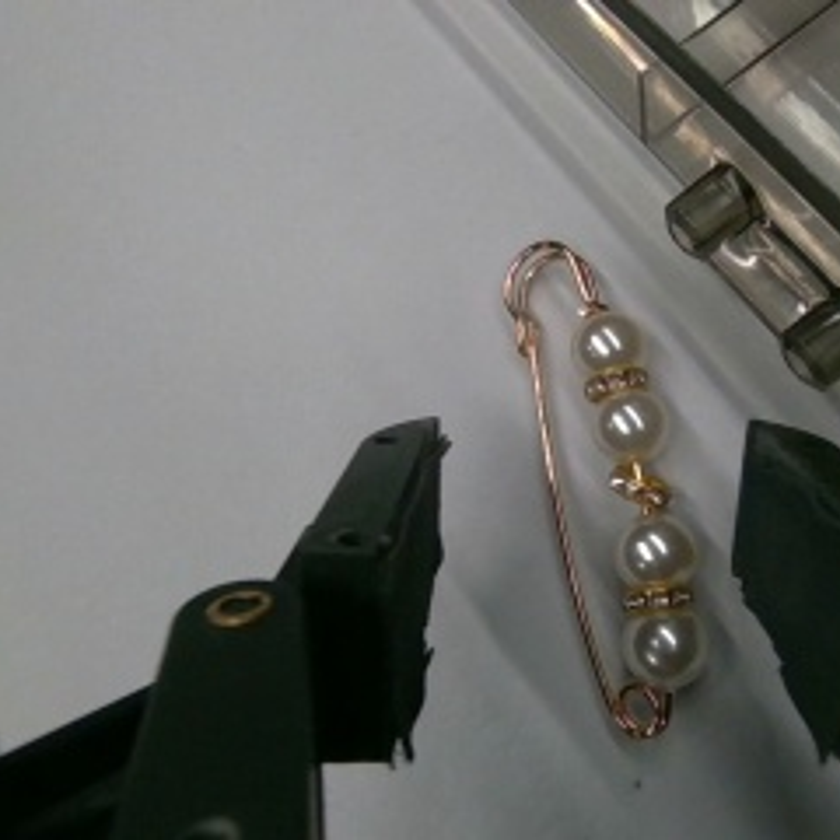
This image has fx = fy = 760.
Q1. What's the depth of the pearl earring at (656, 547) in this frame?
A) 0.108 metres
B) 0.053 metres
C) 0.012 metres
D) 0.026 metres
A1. A)

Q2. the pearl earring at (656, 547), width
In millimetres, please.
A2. 17 millimetres.

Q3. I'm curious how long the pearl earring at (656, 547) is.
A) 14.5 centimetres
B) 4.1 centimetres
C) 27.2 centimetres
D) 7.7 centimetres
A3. D)

